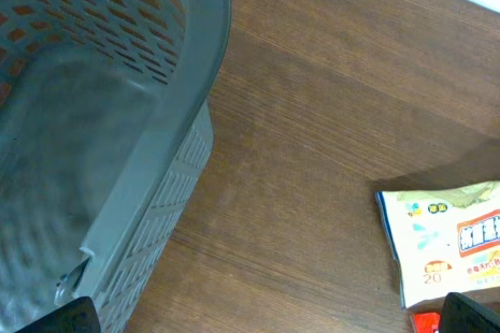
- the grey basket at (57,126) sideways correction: 249 millimeters left
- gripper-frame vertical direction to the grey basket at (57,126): down
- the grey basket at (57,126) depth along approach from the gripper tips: 322 millimeters
